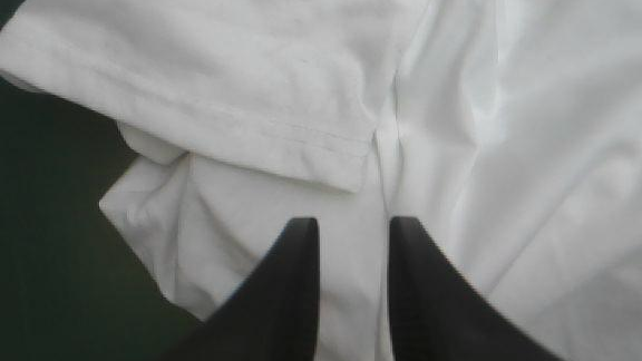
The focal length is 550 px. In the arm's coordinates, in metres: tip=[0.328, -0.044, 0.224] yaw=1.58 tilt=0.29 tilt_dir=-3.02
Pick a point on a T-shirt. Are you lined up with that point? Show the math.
T-shirt: at (535, 95)
Spot straight below the gripper: (364, 171)
Error right in the image ≈ 0.075 m
Error up in the image ≈ 0.027 m
Image right, in the arm's axes = (cos(yaw), sin(yaw)) = (cos(1.58), sin(1.58)) = (-0.009, 1.000)
Image up, in the arm's axes = (-sin(yaw), cos(yaw)) = (-1.000, -0.009)
Move = error right * image right + error up * image up = 0.075 * (-0.009, 1.000) + 0.027 * (-1.000, -0.009) = (-0.028, 0.075) m
Goal = tip + move = (0.328, -0.044) + (-0.028, 0.075) = (0.300, 0.031) m
Length of the move = sqrt((-0.028)^2 + 0.075^2) = 0.080 m
Lined up (within 0.02 m)? 0.080 >= 0.02, so no
